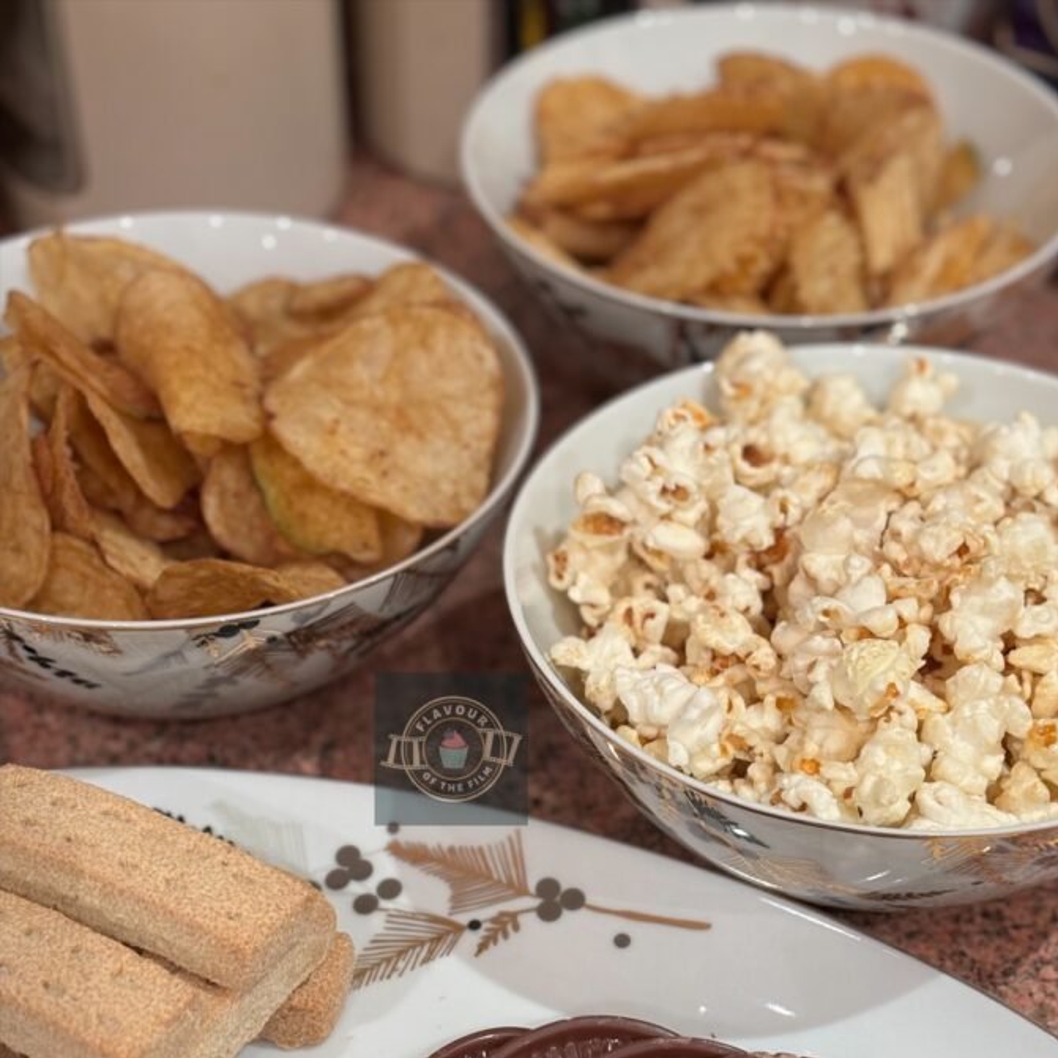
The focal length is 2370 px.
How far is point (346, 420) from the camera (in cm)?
44.0
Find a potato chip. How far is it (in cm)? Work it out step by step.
Pixel: (398, 412)
Opposite edges: (267, 394), (497, 426)
Size in pixels = √((497 - 267)² + (426 - 394)²) = 232 px
Real size ≈ 4.4 cm
Depth = focal length · real size / size in pixels = 2370 · 4.4 / 232 = 44.9 cm
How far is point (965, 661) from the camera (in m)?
0.409
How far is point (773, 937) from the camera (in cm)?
41.8
